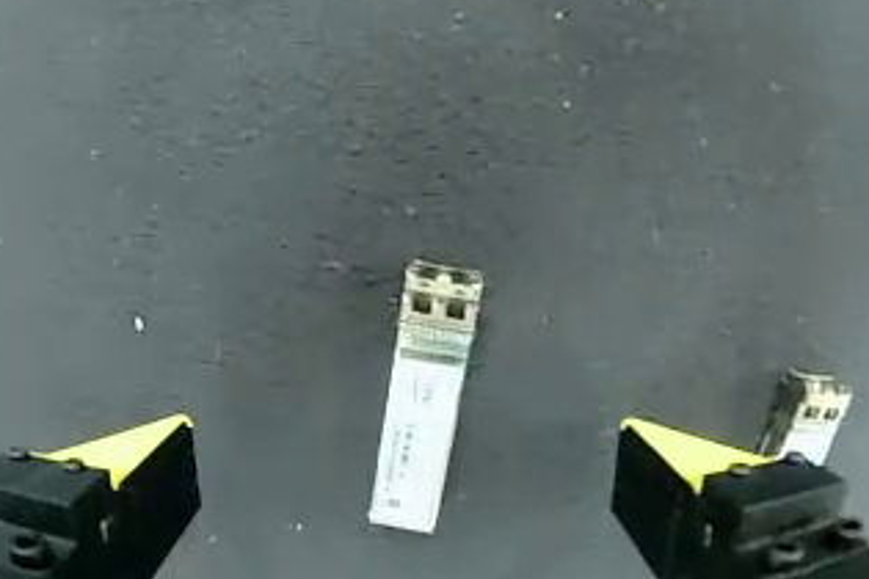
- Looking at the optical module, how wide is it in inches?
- 0.6 in
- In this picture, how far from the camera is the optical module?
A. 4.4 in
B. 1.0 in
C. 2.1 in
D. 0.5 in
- A
